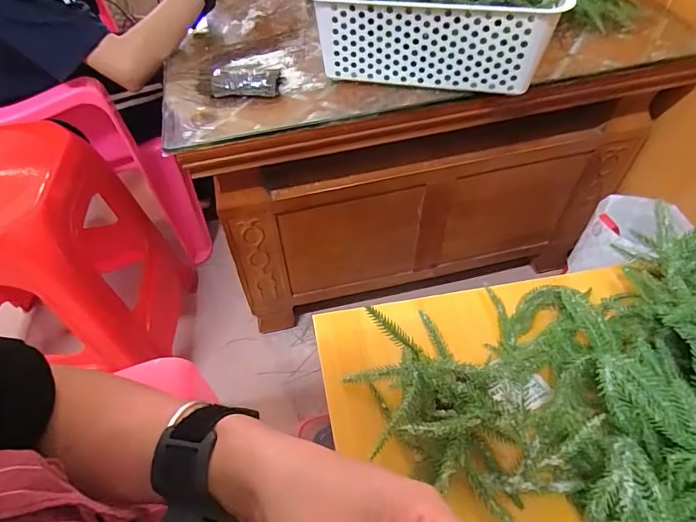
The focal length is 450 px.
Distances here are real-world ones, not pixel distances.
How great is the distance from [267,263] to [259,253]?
3.2cm

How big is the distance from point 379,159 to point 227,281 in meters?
0.577

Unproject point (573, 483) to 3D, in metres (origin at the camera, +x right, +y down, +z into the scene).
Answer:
(0.158, 0.157, 0.331)

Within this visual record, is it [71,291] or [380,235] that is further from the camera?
[380,235]

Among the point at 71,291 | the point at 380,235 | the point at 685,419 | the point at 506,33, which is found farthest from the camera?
the point at 380,235

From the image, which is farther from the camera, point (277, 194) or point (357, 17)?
point (277, 194)

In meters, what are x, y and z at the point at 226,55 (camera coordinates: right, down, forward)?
(-0.198, -0.333, 0.718)

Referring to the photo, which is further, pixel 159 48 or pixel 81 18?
pixel 159 48

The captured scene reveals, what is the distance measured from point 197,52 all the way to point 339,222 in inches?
14.37

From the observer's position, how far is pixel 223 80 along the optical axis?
24.33 inches

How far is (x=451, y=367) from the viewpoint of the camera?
33.4 cm

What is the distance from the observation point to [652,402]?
1.030 ft

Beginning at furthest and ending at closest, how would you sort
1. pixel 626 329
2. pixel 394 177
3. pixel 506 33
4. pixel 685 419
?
1. pixel 394 177
2. pixel 506 33
3. pixel 626 329
4. pixel 685 419

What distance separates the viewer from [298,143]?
0.612 metres

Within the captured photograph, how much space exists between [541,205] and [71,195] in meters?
0.845

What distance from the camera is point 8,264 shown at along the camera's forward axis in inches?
23.05

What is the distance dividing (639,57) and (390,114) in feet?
1.190

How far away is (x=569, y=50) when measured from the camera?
68.7 cm

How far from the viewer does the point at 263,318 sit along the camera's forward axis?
37.98 inches

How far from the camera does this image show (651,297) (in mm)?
372

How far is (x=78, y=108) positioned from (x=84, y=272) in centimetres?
32.8

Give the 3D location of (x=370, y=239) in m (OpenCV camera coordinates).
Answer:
(0.038, -0.040, 0.825)

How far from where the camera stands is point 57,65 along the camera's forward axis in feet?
2.308
